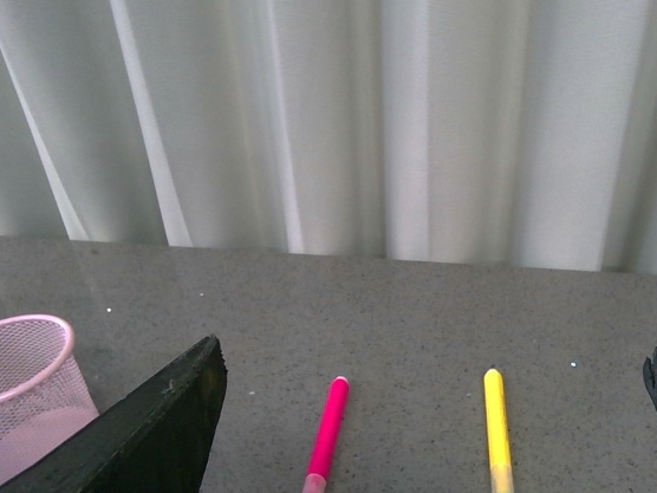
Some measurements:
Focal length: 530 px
How far is the pink pen displaced vertically from the end effector's aim, in the end effector frame (centimetres)? Number only. Count up as positive.
-28.0
How much should the hand move in the plane normal to the approach direction to point right at the yellow marker (centimetres)? Number only. Positive means left and up.
(-8.0, -28.5)
Exercise: find the lateral displacement from the fingertips to the pink pen. Give it in centimetres. Number only. Count left as positive.
5.9
The pink pen: still ahead of the fingertips after they advance 13 centimetres in the direction they face?
Yep
